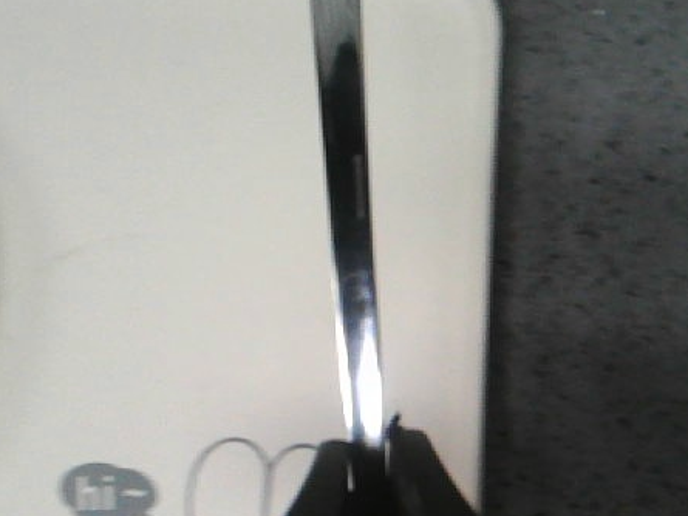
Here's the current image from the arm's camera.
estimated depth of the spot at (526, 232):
0.226m
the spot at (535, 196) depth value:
0.228m
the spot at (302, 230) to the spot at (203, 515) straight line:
0.091m
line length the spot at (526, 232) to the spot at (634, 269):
0.032m
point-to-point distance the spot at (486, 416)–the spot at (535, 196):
0.067m
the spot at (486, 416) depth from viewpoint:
0.217m
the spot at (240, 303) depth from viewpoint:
0.238m
